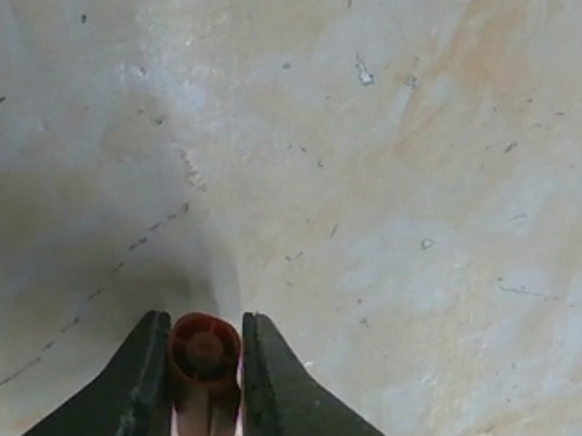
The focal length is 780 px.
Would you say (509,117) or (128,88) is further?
(509,117)

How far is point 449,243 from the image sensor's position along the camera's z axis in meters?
0.184

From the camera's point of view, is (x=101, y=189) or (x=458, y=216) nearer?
(x=101, y=189)

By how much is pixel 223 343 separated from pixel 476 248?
7.5 cm

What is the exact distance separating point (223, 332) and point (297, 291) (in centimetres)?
2.8

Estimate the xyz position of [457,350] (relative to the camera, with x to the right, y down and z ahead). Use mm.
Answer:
(41, 34, 201)

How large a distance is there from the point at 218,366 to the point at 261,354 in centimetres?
2.0

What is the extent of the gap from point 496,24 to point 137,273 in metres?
0.089

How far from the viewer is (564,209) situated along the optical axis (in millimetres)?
200

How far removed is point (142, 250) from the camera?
5.61 inches

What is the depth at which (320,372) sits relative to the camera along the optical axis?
17.9 centimetres

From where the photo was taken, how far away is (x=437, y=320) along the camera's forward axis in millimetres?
193

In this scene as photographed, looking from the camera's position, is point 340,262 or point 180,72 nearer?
point 180,72

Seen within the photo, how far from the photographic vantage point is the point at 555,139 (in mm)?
187

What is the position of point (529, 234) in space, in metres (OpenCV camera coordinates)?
(0.057, 0.004, 0.197)

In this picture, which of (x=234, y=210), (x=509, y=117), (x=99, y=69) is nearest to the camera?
(x=99, y=69)

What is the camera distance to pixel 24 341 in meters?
0.137

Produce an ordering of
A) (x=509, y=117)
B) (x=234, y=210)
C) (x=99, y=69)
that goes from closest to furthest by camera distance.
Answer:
(x=99, y=69) → (x=234, y=210) → (x=509, y=117)

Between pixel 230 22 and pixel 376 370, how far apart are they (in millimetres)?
95

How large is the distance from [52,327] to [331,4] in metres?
0.078

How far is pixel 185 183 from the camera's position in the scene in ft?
0.465

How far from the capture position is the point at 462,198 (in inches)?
7.08

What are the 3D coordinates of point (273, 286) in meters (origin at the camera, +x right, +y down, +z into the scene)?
(-0.004, 0.014, 0.162)
